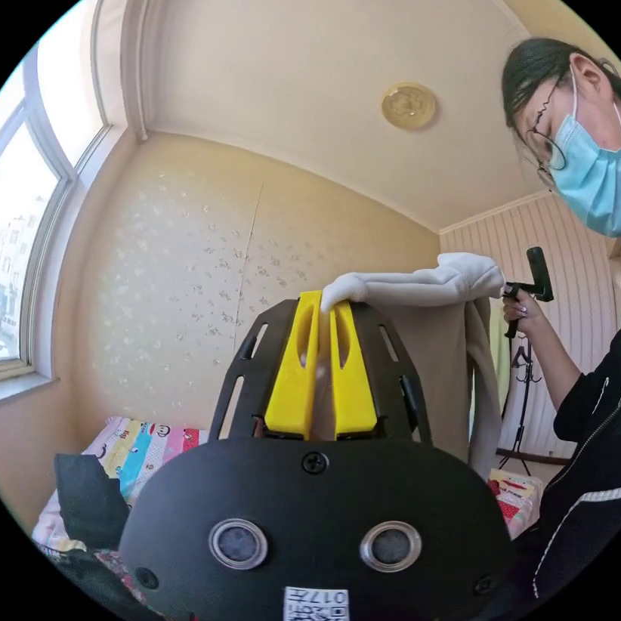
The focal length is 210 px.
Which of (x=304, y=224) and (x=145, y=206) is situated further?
(x=304, y=224)

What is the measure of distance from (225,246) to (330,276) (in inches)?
39.99

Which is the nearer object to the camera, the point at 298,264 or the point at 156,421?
the point at 156,421

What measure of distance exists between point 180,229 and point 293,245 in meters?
1.00

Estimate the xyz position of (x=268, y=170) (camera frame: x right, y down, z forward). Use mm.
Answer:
(-438, -1386, 1835)

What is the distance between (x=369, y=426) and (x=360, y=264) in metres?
2.34

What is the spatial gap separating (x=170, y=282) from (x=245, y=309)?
0.62 meters

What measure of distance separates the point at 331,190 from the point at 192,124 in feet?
5.46

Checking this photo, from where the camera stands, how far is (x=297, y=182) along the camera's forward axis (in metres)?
1.97

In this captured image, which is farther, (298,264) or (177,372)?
(298,264)

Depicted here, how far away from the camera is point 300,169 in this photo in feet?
6.57

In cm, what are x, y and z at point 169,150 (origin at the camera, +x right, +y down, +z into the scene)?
(-134.6, -144.7, 138.5)

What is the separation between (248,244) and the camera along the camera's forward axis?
171.5cm

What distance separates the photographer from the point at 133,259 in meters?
1.27

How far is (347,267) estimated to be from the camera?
218.9 centimetres

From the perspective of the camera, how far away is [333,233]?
2.13m

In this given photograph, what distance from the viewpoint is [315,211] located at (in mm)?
2047

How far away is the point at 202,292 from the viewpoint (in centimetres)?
152.7

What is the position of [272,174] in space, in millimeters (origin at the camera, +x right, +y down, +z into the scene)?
(-397, -1337, 1849)

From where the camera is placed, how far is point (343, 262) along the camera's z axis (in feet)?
7.12

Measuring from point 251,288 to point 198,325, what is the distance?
51.8 cm
